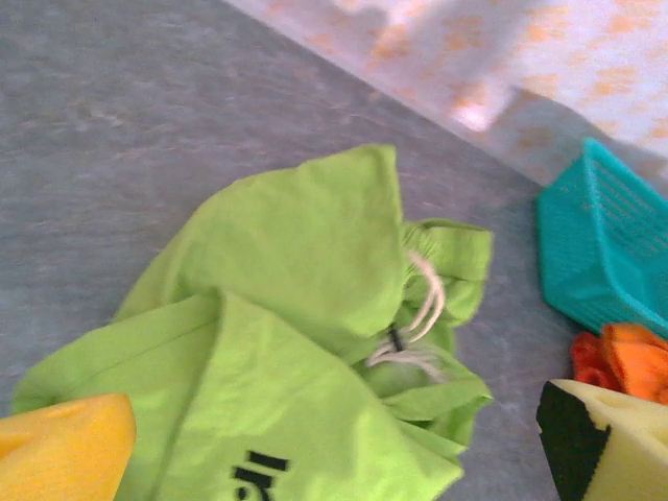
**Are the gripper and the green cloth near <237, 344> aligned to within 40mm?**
nope

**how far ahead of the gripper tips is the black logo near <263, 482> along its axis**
6.9cm

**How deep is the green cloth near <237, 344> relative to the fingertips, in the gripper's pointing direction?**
10.9cm

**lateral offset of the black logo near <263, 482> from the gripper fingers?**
3.6cm left

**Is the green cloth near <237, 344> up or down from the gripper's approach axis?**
down

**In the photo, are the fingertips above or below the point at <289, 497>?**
above

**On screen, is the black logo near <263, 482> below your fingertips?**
yep

